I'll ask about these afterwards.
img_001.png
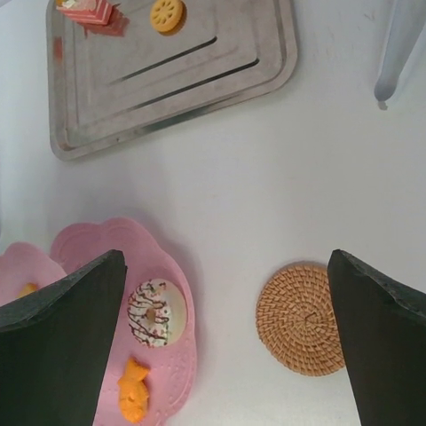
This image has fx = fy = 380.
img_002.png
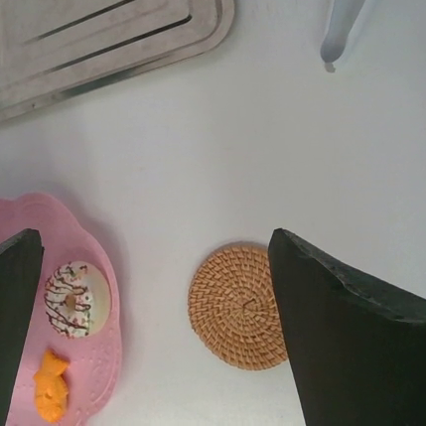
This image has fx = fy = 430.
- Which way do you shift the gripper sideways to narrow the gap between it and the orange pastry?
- left
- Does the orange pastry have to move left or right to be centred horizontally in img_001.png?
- right
